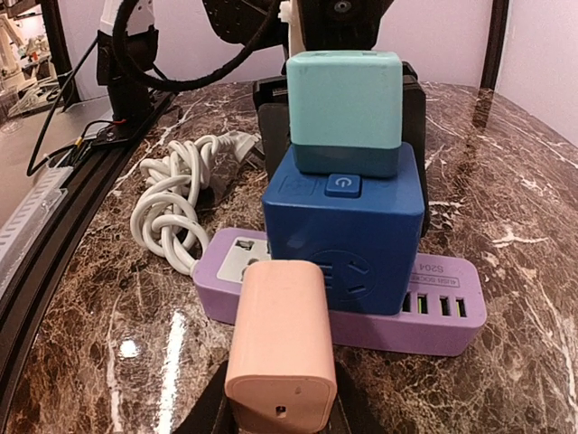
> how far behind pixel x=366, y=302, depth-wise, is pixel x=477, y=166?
17.0 centimeters
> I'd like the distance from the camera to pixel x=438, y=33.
55.3 centimeters
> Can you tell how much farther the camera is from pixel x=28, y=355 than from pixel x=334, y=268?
2.3 centimeters
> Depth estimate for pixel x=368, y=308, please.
13.1 centimeters
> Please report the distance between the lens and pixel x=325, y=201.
10.7 centimeters
